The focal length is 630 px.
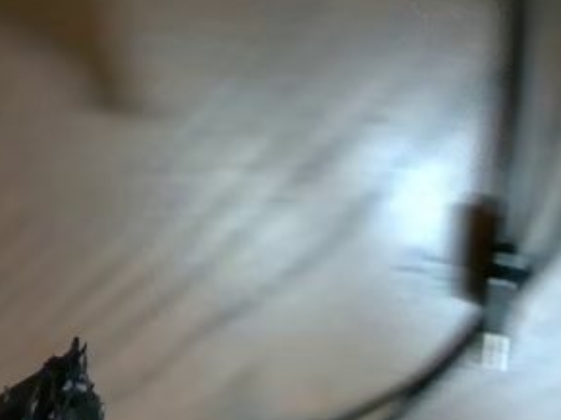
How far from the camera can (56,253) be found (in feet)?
0.495

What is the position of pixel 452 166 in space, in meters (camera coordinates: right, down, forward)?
(0.040, -0.010, 0.141)

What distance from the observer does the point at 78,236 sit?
14.8cm

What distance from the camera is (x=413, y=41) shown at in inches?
4.85

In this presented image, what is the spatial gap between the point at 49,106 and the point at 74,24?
0.018 m

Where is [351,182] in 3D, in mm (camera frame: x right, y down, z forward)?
(17, -6, 142)

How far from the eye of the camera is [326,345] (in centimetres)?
17.2

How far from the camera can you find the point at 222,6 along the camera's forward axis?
0.119m

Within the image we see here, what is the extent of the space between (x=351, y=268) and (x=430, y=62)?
2.23 inches

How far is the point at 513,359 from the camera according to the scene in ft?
0.591

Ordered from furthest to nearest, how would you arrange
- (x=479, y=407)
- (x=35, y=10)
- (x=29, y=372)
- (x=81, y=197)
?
(x=479, y=407), (x=29, y=372), (x=81, y=197), (x=35, y=10)

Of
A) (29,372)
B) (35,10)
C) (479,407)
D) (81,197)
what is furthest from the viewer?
(479,407)

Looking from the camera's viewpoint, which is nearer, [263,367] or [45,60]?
[45,60]

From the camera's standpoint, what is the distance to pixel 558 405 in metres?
0.195

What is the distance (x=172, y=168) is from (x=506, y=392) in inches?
4.88

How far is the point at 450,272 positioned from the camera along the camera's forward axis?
0.159 meters

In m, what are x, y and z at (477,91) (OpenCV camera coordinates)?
(0.043, -0.026, 0.130)

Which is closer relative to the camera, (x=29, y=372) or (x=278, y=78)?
(x=278, y=78)

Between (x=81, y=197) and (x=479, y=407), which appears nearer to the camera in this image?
(x=81, y=197)

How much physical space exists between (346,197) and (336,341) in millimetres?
47

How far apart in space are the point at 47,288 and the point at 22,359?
0.025 metres

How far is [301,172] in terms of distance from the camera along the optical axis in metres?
0.141

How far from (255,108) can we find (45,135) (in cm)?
4.2
